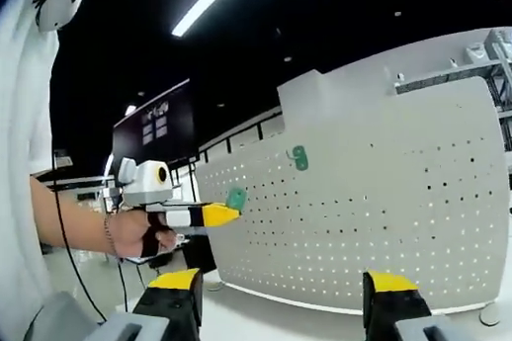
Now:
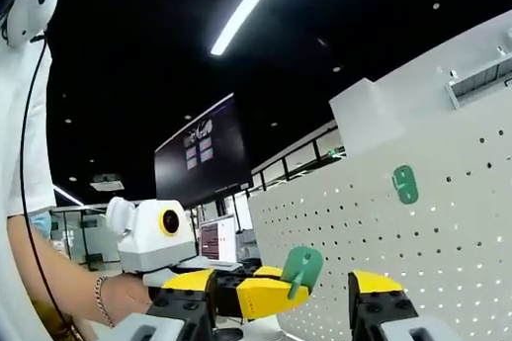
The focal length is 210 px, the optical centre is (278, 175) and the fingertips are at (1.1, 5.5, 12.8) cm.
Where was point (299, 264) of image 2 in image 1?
[234, 198]
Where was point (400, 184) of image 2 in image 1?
[296, 156]
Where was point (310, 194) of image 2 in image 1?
[244, 163]
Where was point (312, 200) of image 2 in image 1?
[249, 165]
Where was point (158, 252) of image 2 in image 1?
[154, 193]
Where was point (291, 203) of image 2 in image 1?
[233, 168]
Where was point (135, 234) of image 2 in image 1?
[142, 180]
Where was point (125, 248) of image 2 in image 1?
[131, 190]
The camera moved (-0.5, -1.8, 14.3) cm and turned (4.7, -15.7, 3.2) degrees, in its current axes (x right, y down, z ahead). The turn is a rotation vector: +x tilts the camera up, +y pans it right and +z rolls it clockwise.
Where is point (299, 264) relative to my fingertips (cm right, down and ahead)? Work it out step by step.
Same point in image 1: (234, 198)
Lens distortion: too large to triangulate
Depth by eye ≈ 15.4 cm
Right of the camera ≈ 1.6 cm
Down from the camera ≈ 7.1 cm
Offset = (right, down, depth) − fingertips = (1.6, 7.1, 15.4) − (1.1, 5.5, 12.8) = (0.5, 1.6, 2.6) cm
Between the fingers? no
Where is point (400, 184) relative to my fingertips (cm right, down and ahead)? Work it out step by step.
Same point in image 1: (296, 156)
Lens distortion: too large to triangulate
Depth by eye ≈ 21.5 cm
Right of the camera ≈ 14.2 cm
Down from the camera ≈ 1.1 cm
Offset = (right, down, depth) − fingertips = (14.2, 1.1, 21.5) − (1.1, 5.5, 12.8) = (13.1, -4.4, 8.7) cm
Between the fingers? no
